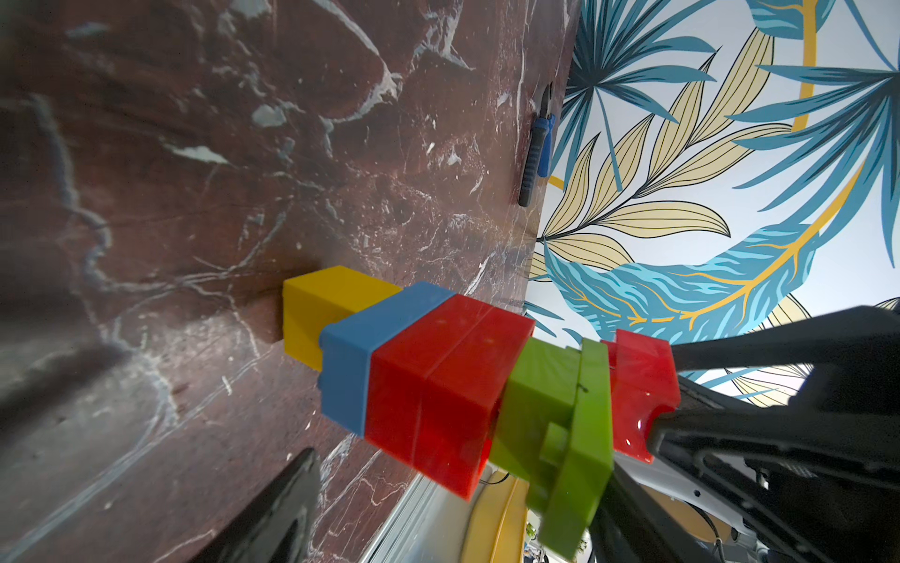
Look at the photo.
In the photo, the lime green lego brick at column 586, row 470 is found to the right of the gripper.
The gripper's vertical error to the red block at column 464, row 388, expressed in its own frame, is 2.4 centimetres up.
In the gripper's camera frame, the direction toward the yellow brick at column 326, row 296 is up.
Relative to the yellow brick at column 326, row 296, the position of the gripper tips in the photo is lower.
